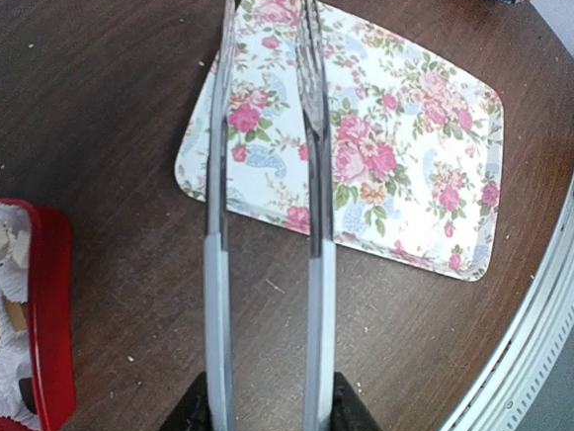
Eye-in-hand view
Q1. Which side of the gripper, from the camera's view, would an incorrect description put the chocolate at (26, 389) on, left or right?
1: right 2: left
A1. 1

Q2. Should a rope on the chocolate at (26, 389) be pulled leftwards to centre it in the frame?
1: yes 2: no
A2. 2

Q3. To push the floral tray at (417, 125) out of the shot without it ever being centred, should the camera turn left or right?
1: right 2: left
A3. 2

